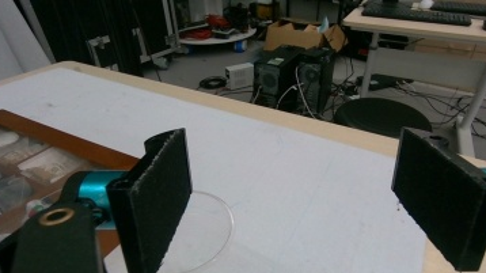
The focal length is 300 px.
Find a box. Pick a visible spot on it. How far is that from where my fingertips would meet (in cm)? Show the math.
Where the fingertips would meet: pixel (292, 179), depth ≈ 11.2 cm
Box: pixel (291, 31), depth ≈ 259.9 cm
Ahead = object depth − fingertip depth = 259.9 − 11.2 = 248.7 cm
Right of the fingertips ≈ 18.9 cm
Down from the fingertips ≈ -115.8 cm
Straight-line distance = √(ahead² + right² + down²) = √(248.7² + 18.9² + (-115.8)²) = 275.0 cm
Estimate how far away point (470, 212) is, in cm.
7.2
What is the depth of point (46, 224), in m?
0.06
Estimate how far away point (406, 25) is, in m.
1.20
